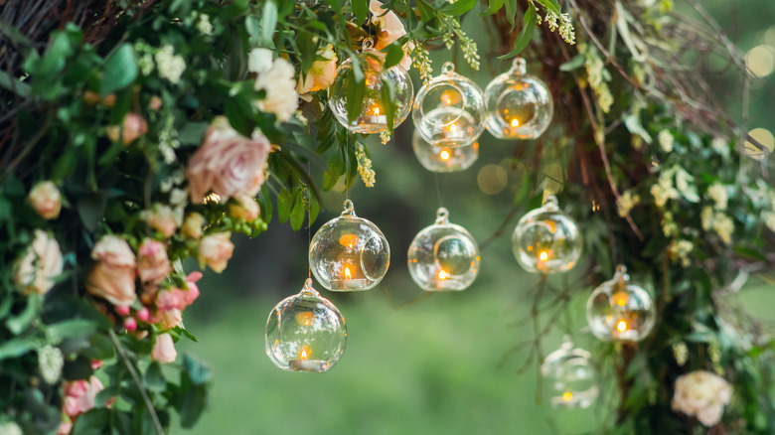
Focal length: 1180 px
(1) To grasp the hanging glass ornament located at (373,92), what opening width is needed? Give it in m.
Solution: Approximately 0.086 m.
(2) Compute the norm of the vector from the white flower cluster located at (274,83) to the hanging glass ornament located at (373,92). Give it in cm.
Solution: ~22.8 cm
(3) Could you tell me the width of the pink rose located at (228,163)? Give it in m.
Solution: 0.080 m or so.
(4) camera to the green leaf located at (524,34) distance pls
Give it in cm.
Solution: I'd say 124.9 cm.
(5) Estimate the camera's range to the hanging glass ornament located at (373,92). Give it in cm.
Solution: Maybe 127.4 cm.
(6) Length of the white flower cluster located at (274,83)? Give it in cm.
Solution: About 6.9 cm.
